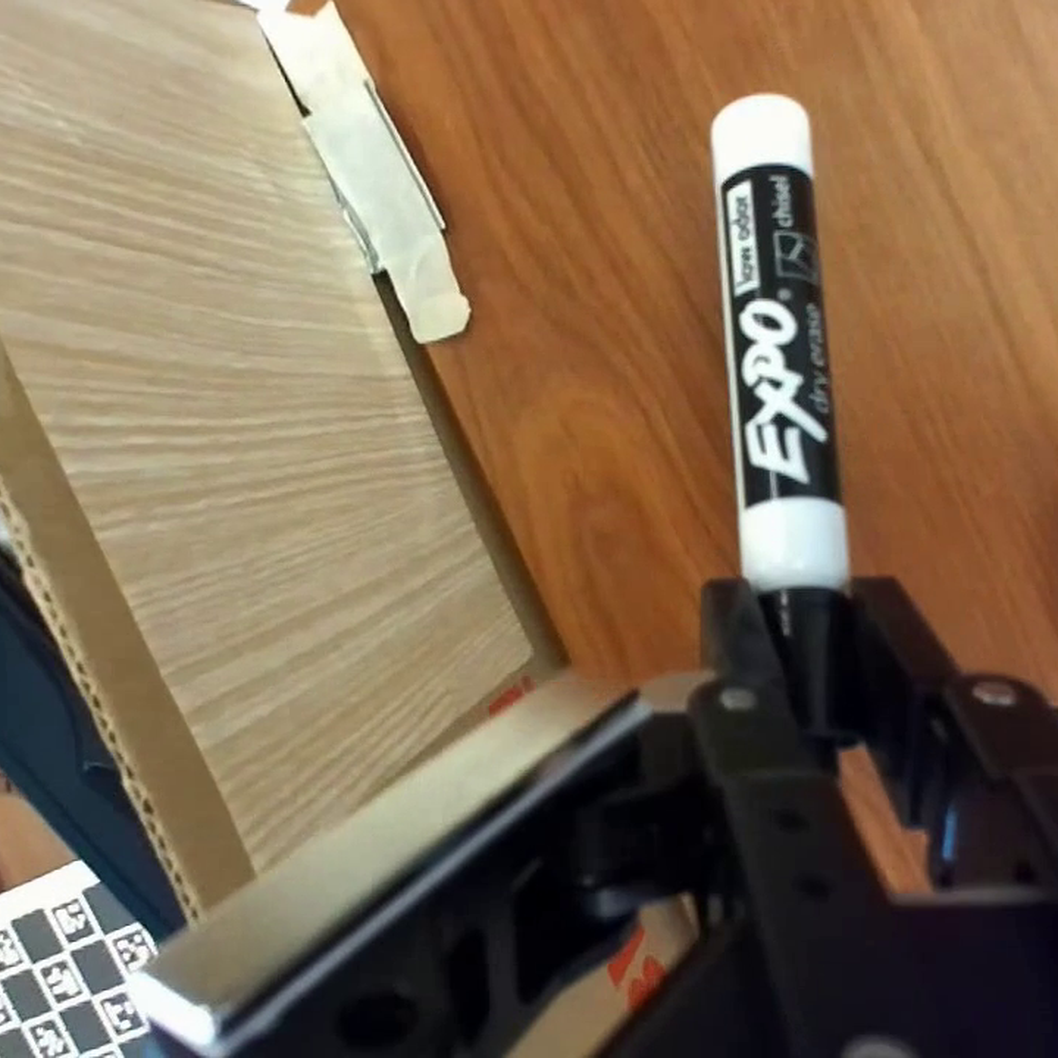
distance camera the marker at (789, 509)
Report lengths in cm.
17.4 cm

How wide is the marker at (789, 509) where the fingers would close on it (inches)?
0.7 in

